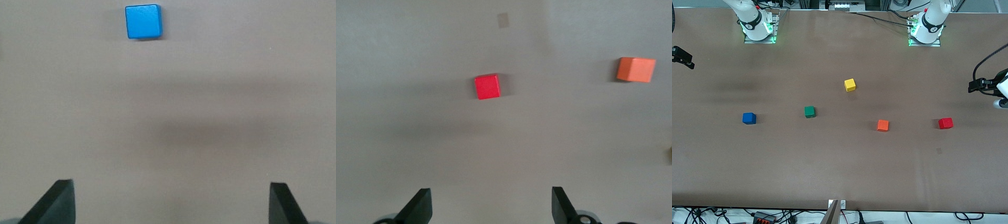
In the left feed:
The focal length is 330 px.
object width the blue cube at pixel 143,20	56 mm
